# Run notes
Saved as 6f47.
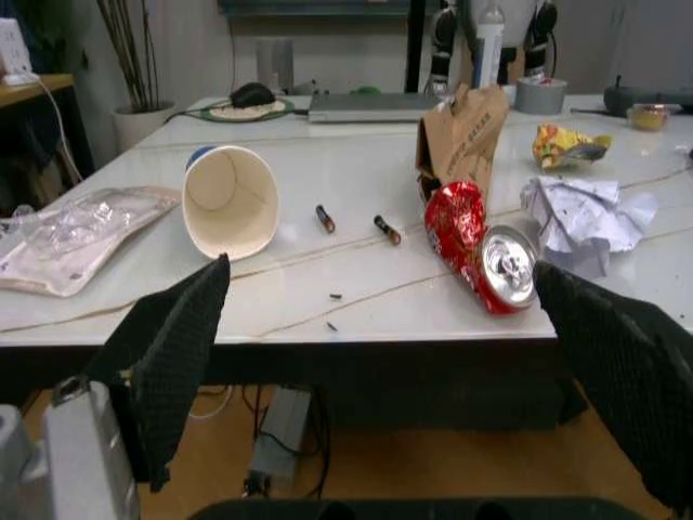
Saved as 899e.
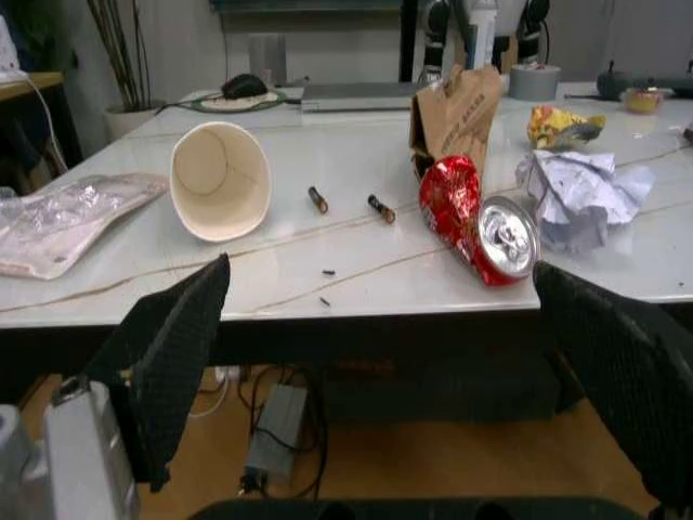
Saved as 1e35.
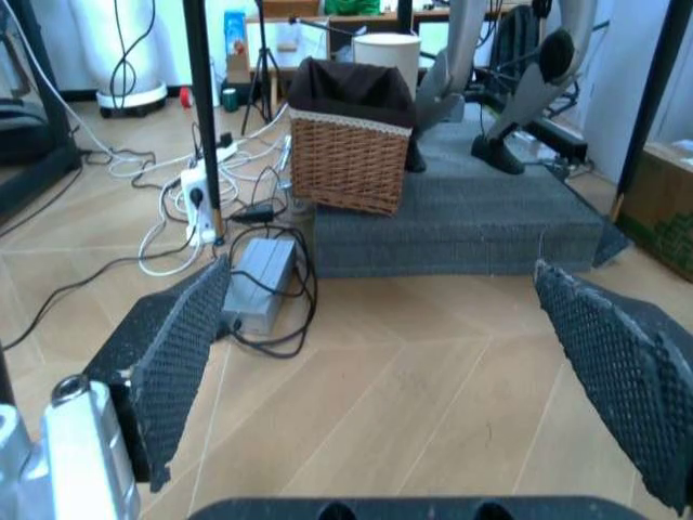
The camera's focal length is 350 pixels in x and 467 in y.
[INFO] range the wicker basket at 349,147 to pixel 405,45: 50.6 centimetres
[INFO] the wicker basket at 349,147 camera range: 87.1 centimetres
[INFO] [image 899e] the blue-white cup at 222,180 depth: 35.1 centimetres
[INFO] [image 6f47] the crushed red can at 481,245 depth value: 28.0 centimetres
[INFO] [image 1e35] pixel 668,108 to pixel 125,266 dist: 176.2 centimetres
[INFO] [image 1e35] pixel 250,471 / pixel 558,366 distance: 63.6 centimetres
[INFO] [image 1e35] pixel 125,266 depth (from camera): 101.1 centimetres
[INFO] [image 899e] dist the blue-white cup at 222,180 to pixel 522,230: 27.7 centimetres
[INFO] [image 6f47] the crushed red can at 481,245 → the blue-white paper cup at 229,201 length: 24.3 centimetres
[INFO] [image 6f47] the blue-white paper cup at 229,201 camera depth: 35.8 centimetres
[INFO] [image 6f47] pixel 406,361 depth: 27.2 centimetres
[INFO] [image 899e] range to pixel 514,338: 27.0 centimetres
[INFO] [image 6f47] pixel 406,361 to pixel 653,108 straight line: 73.6 centimetres
